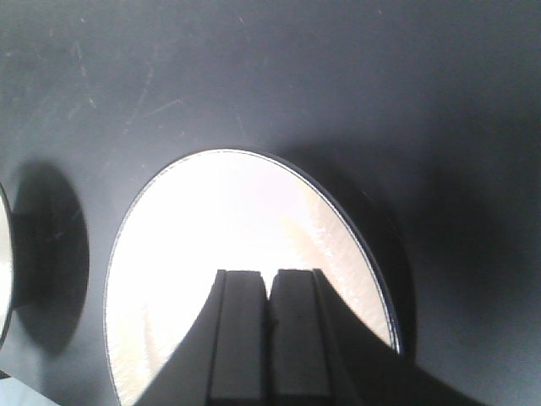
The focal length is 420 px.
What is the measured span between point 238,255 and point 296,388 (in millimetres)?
190

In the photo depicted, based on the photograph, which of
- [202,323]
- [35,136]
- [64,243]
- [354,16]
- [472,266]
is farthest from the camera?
[35,136]

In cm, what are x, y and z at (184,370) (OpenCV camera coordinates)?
(-1.5, 3.1, 7.3)

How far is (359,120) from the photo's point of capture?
24.5 centimetres

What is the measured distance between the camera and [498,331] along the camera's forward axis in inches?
7.96

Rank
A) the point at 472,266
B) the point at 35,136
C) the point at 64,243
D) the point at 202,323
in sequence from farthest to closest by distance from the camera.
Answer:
1. the point at 35,136
2. the point at 64,243
3. the point at 472,266
4. the point at 202,323

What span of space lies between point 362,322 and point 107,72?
0.375 meters

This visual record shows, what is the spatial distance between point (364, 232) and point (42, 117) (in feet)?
1.257

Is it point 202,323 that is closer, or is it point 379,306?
point 202,323

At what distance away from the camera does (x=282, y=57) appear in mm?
278

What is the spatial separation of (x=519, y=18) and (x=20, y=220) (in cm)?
49.5

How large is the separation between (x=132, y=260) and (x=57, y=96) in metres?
0.244

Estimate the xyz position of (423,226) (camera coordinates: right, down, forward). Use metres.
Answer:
(0.081, 0.019, 0.223)

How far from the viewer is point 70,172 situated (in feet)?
1.383

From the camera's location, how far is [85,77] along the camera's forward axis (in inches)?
16.27

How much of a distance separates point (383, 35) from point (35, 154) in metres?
0.392

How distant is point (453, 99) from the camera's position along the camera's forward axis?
0.217 m

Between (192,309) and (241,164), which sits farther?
(192,309)

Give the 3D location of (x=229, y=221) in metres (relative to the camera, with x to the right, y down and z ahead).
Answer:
(-0.025, 0.019, 0.258)

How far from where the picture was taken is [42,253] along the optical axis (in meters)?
0.445

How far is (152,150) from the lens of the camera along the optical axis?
35.1cm

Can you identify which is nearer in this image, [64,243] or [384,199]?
[384,199]

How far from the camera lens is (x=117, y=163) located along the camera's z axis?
37.7 centimetres
